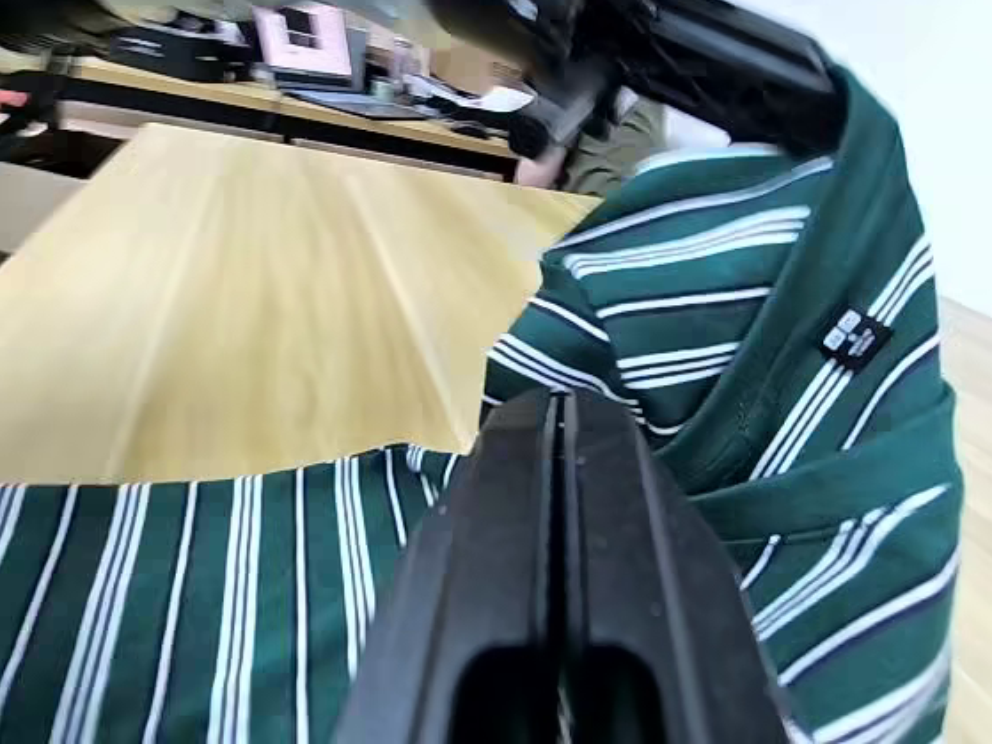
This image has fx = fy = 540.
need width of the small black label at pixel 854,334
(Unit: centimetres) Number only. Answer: 1.3
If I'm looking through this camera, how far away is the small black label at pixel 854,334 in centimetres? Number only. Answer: 14.3
